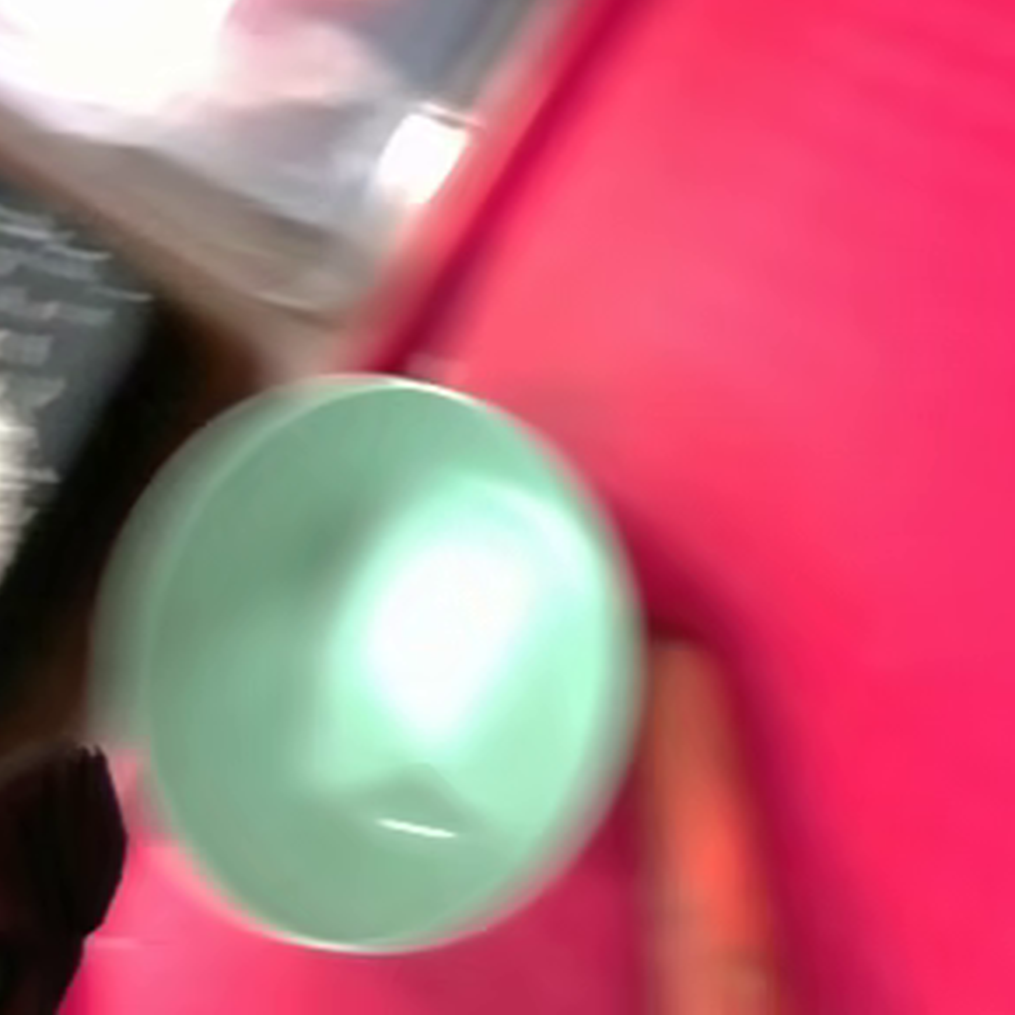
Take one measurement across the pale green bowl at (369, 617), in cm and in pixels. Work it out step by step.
True span ≈ 11.7 cm
Edges: (148, 772), (614, 539)
Apparent span = √((614 - 148)² + (772 - 539)²) = 521 px
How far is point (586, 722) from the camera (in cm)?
26.7
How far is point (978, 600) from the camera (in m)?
0.256
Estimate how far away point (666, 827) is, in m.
0.242
